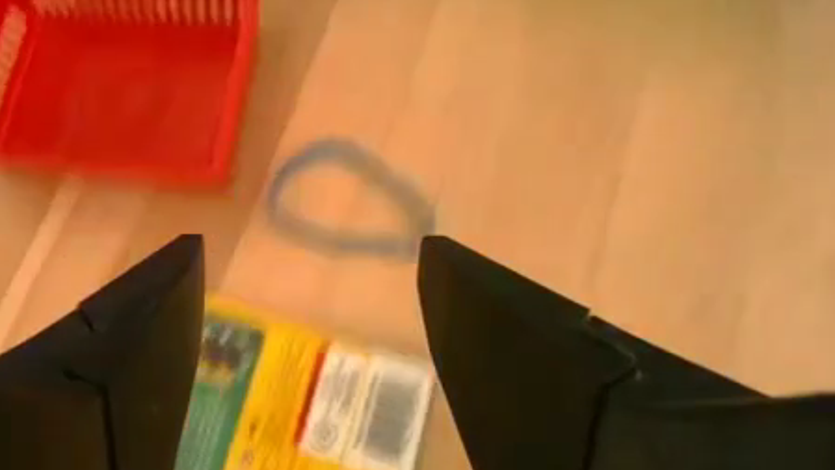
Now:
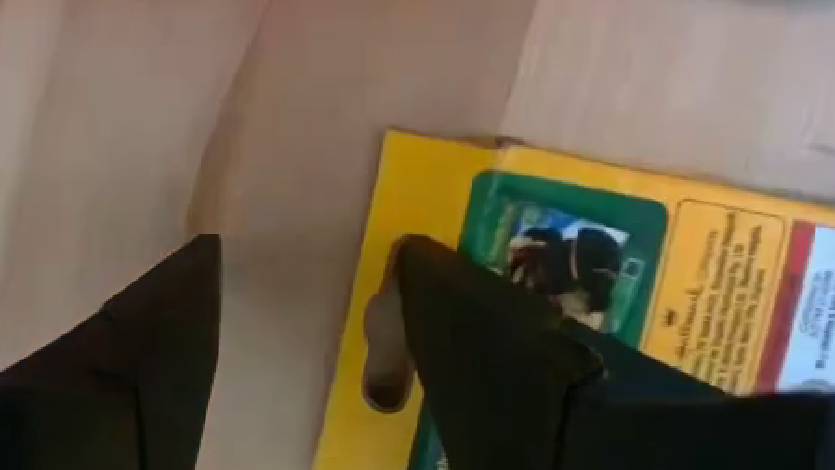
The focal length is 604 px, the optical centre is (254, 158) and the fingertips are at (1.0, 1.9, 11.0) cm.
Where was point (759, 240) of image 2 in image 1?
[304, 349]
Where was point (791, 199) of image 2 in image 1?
[324, 328]
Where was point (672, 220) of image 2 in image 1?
[268, 331]
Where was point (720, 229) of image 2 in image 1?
[288, 339]
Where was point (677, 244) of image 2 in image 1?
[269, 344]
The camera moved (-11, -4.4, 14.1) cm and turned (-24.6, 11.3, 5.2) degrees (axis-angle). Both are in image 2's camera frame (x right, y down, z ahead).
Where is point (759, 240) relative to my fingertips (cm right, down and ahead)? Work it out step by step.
In image 1: (304, 349)
Lens distortion: small
With the camera's turn undone = (304, 349) rotated by (24.6, -11.3, -5.2) degrees = (188, 83)
Disparity in x = 188 - 759 = -571 px
Pixels from centre = 188 - 254 = -66 px
Depth = (focal length × move right - pixels from centre × move ahead) / disparity = (604 × (-11) - (-66) × 14.1) / (-571) = (-6644 - (-930.6)) / (-571) = -5713.4 / (-571) = 10.0 cm
Right of the camera = (x - centre x) × depth / focal length = (759 - 254) × 10.0 / 604 = 8.4 cm
Down from the camera = (y - centre y) × depth / focal length = (240 - 158) × 10.0 / 604 = 1.4 cm
From the fingertips = (right, down, depth) - fingertips = (8.4, 1.4, 10.0) - (1.0, 1.9, 11.0) = (7.4, -0.5, -1.0) cm
If I closed now, would that point be between the fingertips? no
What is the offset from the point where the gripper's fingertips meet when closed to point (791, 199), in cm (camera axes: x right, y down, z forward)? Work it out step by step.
In image 1: (324, 328)
Lens distortion: small
With the camera's turn undone = (324, 328) rotated by (24.6, -11.3, -5.2) degrees = (205, 62)
Disparity in x = 205 - 791 = -586 px
Pixels from centre = 205 - 254 = -49 px
Depth = (focal length × move right - pixels from centre × move ahead) / disparity = (604 × (-11) - (-49) × 14.1) / (-586) = (-6644 - (-690.9)) / (-586) = -5953.1 / (-586) = 10.2 cm
Right of the camera = (x - centre x) × depth / focal length = (791 - 254) × 10.2 / 604 = 9.1 cm
Down from the camera = (y - centre y) × depth / focal length = (199 - 158) × 10.2 / 604 = 0.7 cm
From the fingertips = (right, down, depth) - fingertips = (9.1, 0.7, 10.2) - (1.0, 1.9, 11.0) = (8.1, -1.2, -0.8) cm
If I closed now, would that point be between the fingertips? no
